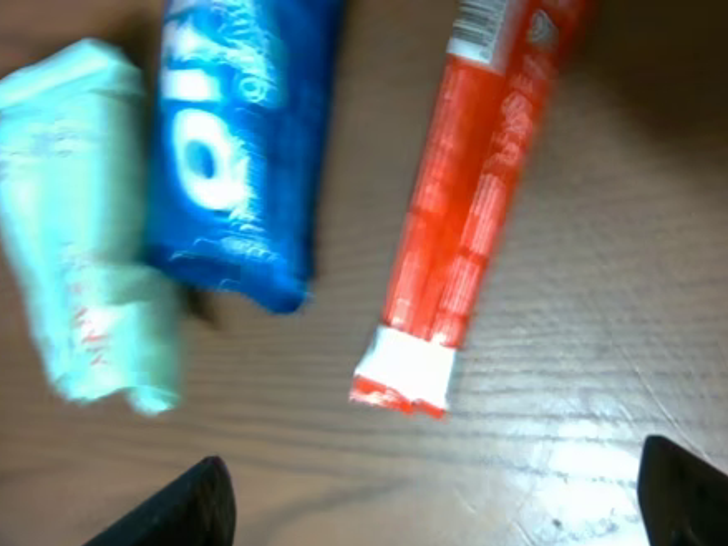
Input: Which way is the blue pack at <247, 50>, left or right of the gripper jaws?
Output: Left, I think.
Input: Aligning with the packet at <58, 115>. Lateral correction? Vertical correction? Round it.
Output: 12 centimeters left and 5 centimeters up in the gripper frame.
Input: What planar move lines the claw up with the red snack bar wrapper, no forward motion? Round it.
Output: Shift it 2 centimeters right and 8 centimeters up.
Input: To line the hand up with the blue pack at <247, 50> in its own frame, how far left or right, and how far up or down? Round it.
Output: To line the gripper up with the blue pack at <247, 50> in its own frame, it should move 5 centimeters left and 7 centimeters up.
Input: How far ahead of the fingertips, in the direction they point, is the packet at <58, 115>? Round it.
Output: That'd be 11 centimeters.
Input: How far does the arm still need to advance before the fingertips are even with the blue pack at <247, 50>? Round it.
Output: Estimated 8 centimeters.
